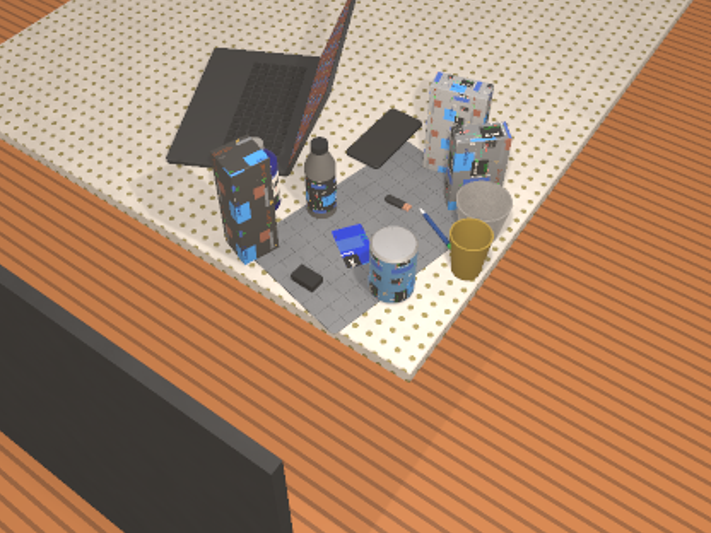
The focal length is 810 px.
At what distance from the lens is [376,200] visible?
143.7 cm

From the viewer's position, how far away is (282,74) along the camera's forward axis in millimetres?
1639

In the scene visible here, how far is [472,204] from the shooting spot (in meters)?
1.388

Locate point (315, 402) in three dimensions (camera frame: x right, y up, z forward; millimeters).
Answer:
(-97, -324, 1976)

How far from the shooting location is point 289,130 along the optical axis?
1.536 m

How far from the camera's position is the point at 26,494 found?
1828mm

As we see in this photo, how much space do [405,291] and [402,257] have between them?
0.082 metres

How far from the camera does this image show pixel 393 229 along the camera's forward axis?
1.250 m

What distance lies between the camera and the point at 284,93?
1603 mm

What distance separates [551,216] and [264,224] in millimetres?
1265

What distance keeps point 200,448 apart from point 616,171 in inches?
72.64

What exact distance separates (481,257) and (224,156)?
42.4 centimetres

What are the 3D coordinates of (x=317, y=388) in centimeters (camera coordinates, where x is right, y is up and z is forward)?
(-9.4, -29.5, 199.9)

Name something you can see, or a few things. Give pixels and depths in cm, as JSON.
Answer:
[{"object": "card", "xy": [352, 245], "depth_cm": 137.3}, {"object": "box", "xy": [475, 156], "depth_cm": 132.7}, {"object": "laptop", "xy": [260, 99], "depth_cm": 159.0}]

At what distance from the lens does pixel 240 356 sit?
2.054 m
